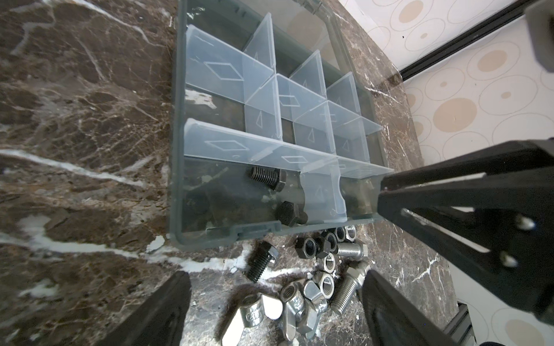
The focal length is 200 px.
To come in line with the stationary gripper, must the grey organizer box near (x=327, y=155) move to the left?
yes
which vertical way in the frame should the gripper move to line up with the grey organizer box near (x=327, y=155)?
up
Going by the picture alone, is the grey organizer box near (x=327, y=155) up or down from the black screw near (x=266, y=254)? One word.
up
